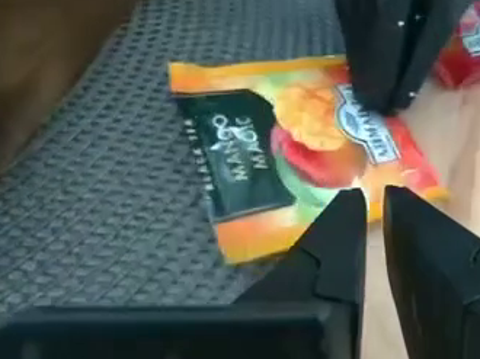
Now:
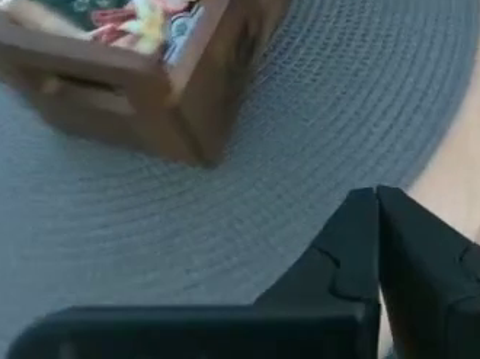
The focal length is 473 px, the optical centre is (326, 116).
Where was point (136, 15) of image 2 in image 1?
out of view
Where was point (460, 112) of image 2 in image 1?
hidden
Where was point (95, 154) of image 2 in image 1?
out of view
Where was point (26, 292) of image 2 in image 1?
out of view
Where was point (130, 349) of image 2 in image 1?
on the gripper
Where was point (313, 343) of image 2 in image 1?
on the gripper
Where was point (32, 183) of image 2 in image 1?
out of view
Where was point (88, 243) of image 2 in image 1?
out of view
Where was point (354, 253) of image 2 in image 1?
on the gripper
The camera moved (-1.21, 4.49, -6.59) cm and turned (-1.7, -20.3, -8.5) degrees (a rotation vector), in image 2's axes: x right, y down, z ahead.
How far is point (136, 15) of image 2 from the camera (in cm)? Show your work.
Match in image 1: out of view, so can't triangulate
Depth ≈ 18.4 cm
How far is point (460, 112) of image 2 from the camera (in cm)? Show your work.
Match in image 1: hidden, so can't triangulate
Depth ≈ 19.6 cm
